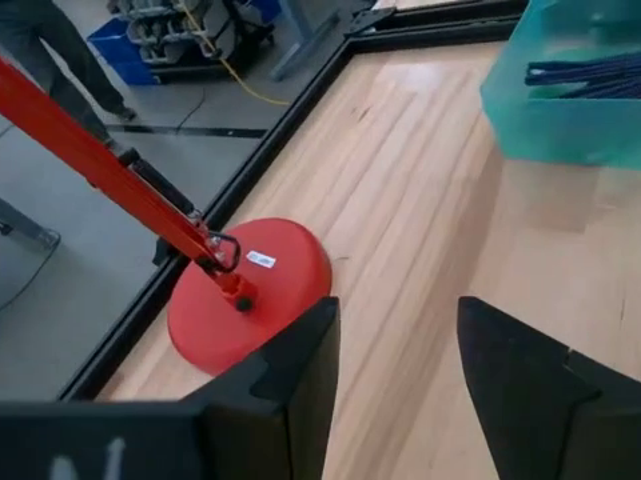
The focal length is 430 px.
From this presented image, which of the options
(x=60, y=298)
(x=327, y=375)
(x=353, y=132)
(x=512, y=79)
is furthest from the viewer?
(x=60, y=298)

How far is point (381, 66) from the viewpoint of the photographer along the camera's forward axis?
1.838ft

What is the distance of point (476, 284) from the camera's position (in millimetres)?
304

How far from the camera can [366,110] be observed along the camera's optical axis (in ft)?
1.662

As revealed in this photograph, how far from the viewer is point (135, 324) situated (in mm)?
421

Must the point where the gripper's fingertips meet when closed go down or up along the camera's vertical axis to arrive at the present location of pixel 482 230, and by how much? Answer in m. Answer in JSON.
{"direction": "up", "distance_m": 0.028}

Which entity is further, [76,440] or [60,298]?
[60,298]

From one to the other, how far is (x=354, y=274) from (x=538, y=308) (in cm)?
14.5

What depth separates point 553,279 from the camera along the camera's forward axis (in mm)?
281

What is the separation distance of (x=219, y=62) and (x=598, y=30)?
2840 millimetres

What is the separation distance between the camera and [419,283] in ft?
1.068

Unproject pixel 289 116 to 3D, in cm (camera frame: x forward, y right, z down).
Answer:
(53.9, -3.7, -15.2)

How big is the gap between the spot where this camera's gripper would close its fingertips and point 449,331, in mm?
200

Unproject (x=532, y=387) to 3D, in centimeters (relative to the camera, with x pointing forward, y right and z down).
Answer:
(6.7, 3.4, 2.4)

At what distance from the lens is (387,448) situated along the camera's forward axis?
26.1cm

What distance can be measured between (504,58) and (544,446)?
1.169 feet

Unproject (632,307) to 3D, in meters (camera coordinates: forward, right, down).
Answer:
(0.247, 0.192, 0.042)

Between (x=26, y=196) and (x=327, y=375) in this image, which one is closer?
(x=327, y=375)

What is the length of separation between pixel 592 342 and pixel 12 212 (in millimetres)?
2852

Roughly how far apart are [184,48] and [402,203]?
3183 millimetres

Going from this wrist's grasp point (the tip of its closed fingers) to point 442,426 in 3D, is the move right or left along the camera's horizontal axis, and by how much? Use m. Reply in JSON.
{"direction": "right", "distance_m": 0.053}

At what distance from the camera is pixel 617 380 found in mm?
60

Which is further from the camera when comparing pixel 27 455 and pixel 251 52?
pixel 251 52

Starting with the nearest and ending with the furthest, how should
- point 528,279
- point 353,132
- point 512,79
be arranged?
point 528,279 < point 512,79 < point 353,132

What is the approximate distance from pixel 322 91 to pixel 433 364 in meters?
0.408

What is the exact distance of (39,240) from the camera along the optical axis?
2570 millimetres

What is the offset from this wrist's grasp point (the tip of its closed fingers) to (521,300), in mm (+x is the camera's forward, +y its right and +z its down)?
(174, 116, 21)
